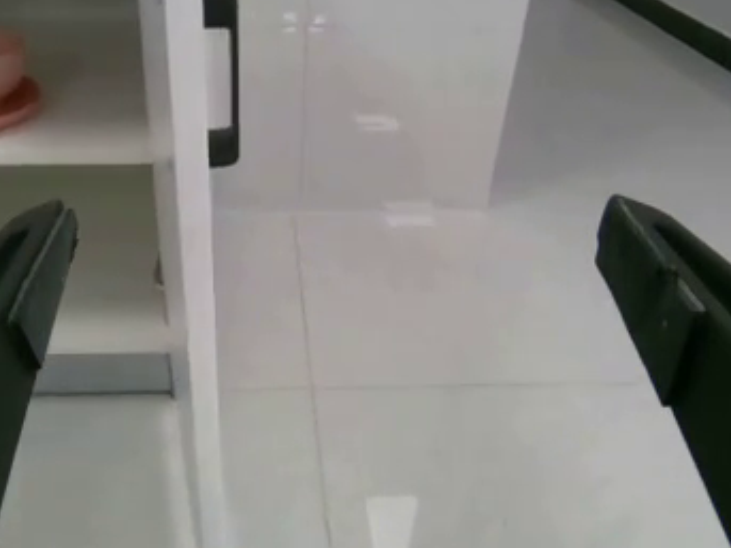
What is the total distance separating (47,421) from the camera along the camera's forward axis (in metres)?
0.91

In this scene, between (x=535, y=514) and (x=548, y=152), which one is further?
(x=548, y=152)

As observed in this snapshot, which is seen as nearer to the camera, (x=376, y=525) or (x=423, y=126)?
(x=376, y=525)

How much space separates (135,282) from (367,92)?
22.69 inches

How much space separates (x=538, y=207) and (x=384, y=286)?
1.324 ft

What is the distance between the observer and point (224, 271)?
3.881 feet

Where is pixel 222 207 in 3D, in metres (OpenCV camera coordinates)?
(-0.278, -0.128, 1.342)

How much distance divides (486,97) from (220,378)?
28.29 inches

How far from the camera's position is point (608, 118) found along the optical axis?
1.72m

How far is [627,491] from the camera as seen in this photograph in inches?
36.26

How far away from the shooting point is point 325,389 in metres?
1.00

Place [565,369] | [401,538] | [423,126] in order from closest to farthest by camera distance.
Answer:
[401,538] < [565,369] < [423,126]

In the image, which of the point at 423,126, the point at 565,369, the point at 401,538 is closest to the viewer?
the point at 401,538

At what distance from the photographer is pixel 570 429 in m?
0.98

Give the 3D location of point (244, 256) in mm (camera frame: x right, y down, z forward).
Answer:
(-215, -29, 1225)

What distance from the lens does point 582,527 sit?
0.88 m

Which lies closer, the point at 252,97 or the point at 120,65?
the point at 120,65

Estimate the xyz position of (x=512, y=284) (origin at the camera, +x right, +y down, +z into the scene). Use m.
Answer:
(0.243, 0.017, 1.215)

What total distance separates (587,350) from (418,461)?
344mm

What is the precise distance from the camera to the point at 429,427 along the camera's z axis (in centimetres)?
96.5

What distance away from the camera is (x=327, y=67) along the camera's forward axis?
1.23 metres

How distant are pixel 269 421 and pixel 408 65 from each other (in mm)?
684

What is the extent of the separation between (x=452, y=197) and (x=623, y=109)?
2.006ft
